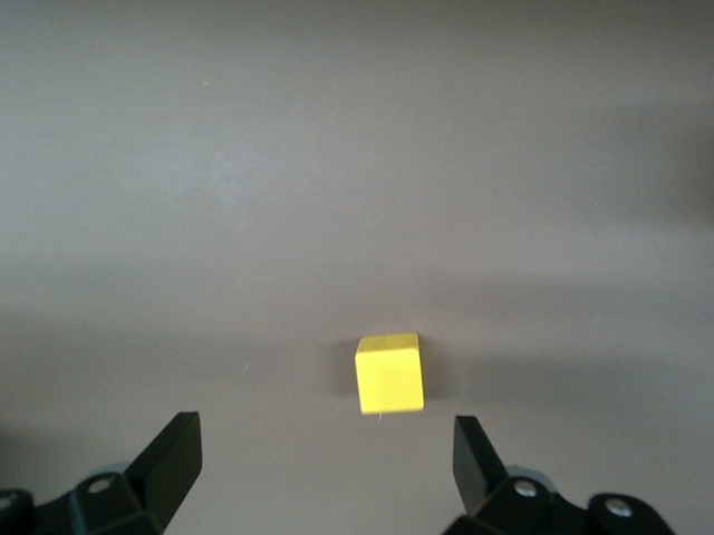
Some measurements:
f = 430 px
From the camera, how far is the yellow block @ (389,373)?
33.5 centimetres
Would you say the surface at (623,33) sits under 20 centimetres away from the camera? Write 1 for yes and 0 for no.
0
What's the depth to the surface at (430,298)?
37.4 centimetres
Next: depth of the surface at (366,502) minus depth of the surface at (547,122).
5.7 centimetres
The surface at (484,514) and the surface at (578,148): how much farther off is the second one?
25.2 centimetres
Find the depth of the surface at (446,204).
36.3 centimetres
